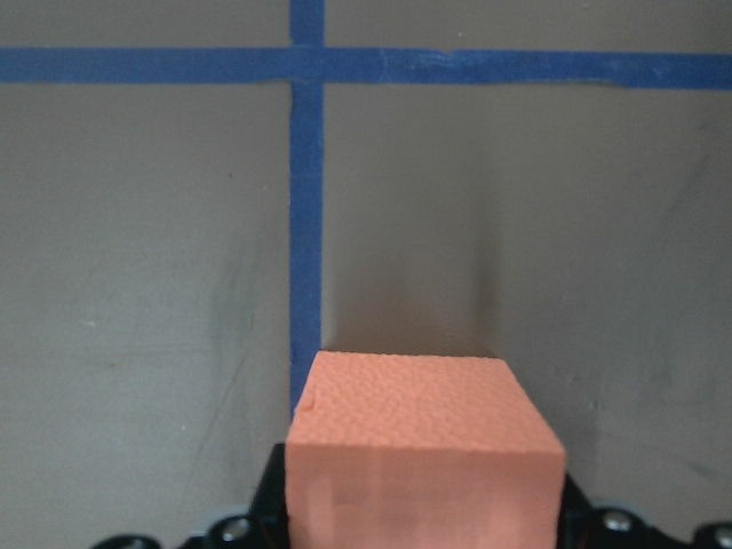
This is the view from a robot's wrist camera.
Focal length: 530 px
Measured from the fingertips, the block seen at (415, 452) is 6 centimeters away.
